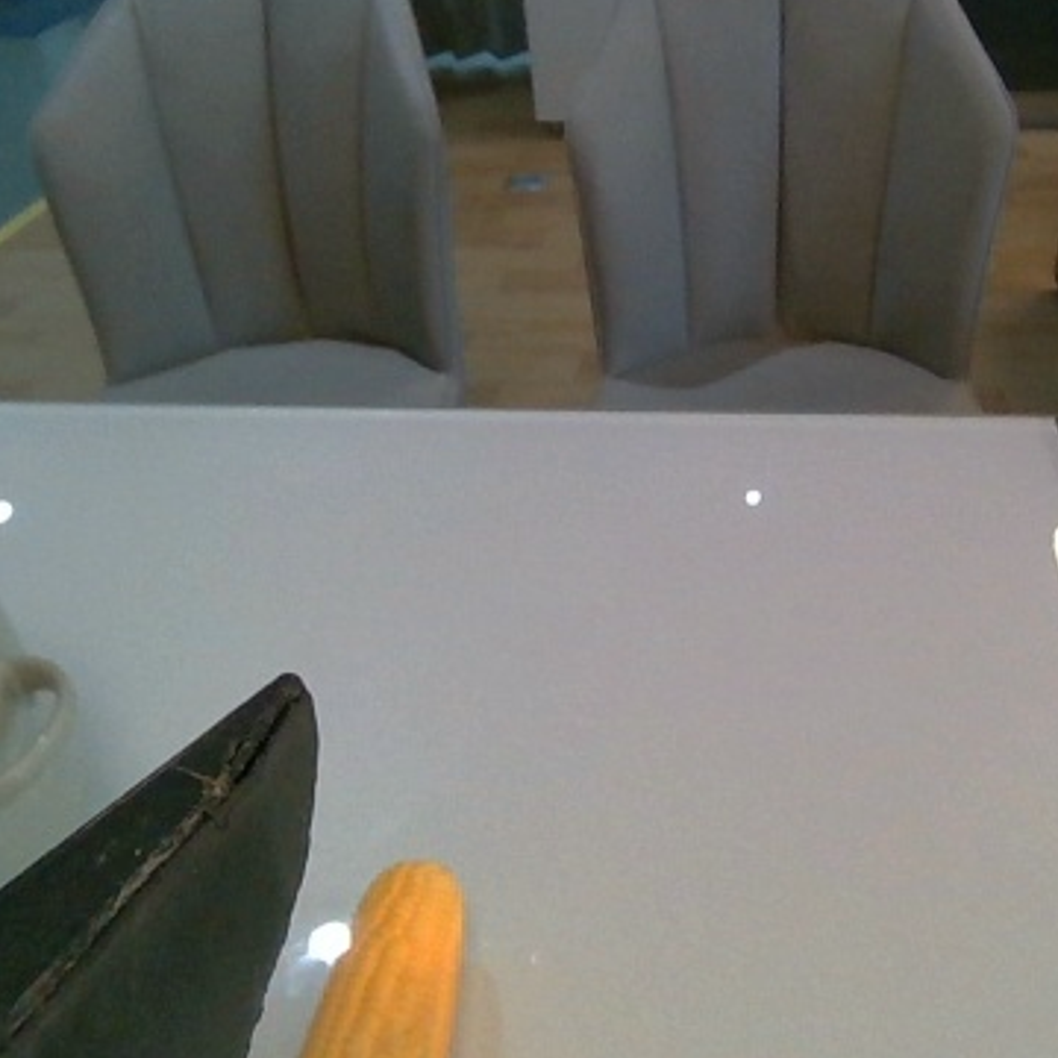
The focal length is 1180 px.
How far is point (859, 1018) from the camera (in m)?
0.435
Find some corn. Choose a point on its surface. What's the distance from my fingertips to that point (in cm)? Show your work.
Where the fingertips would meet: pixel (792, 726), depth ≈ 10.0 cm
Corn: pixel (380, 1018), depth ≈ 37.6 cm
Forward = object depth − fingertip depth = 37.6 − 10.0 = 27.6 cm
Right of the fingertips ≈ -11.1 cm
Down from the fingertips ≈ 15.7 cm
Total distance = √(forward² + right² + down²) = √(27.6² + (-11.1)² + 15.7²) = 33.6 cm
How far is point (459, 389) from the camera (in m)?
1.394
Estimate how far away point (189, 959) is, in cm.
7.9
